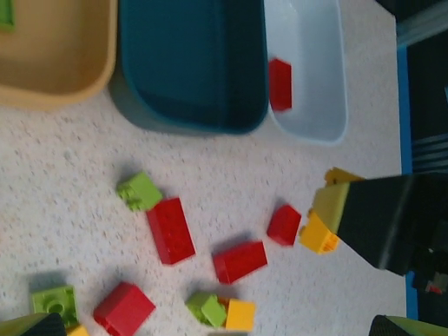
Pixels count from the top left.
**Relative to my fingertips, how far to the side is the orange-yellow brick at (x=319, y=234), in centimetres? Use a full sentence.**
In the left-right direction, the orange-yellow brick at (x=319, y=234) is displaced from the claw by 7.5cm to the right.

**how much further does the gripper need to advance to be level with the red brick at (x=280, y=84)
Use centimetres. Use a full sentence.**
The forward distance from the fingertips along the gripper's axis to the red brick at (x=280, y=84) is 40.9cm.

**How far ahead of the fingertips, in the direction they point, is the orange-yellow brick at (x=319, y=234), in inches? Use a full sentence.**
Counting only the direction the gripper points, the orange-yellow brick at (x=319, y=234) is ahead of the jaw tips by 5.8in.

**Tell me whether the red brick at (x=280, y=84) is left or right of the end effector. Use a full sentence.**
Relative to my fingers, the red brick at (x=280, y=84) is on my right.

